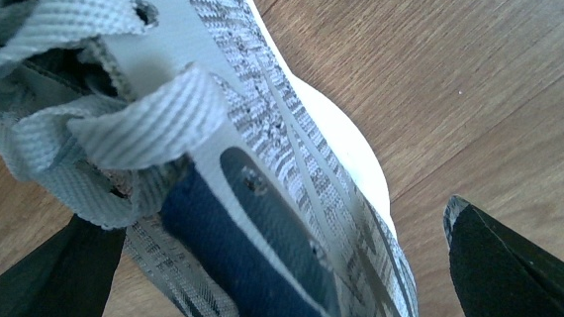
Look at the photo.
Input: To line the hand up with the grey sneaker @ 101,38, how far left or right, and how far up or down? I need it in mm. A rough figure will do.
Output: That's 29 millimetres to the left and 52 millimetres up.
